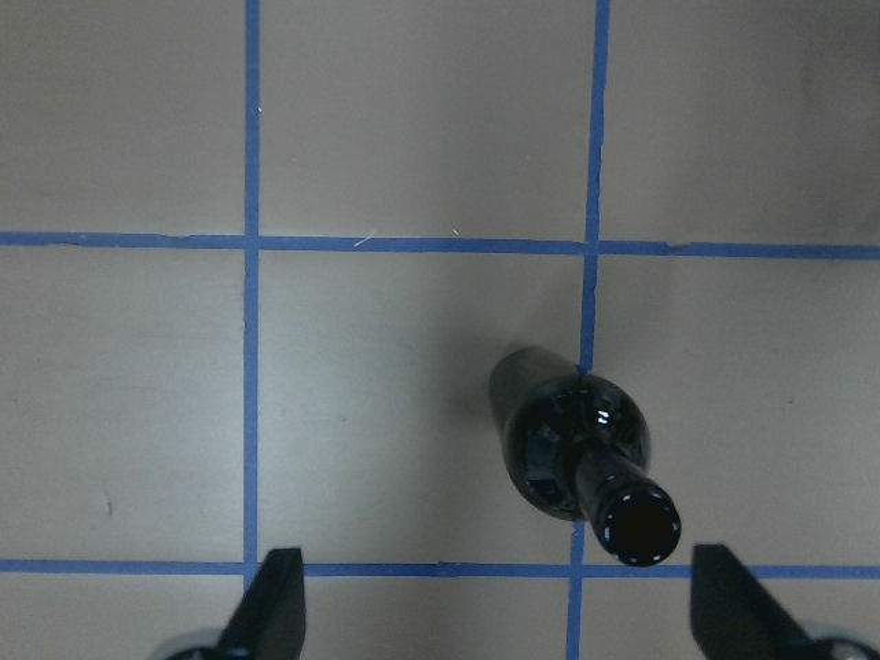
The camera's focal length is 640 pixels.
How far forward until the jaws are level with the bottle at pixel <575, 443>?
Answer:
12.1 centimeters
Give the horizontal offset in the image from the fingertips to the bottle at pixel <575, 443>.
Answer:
4.6 centimeters right
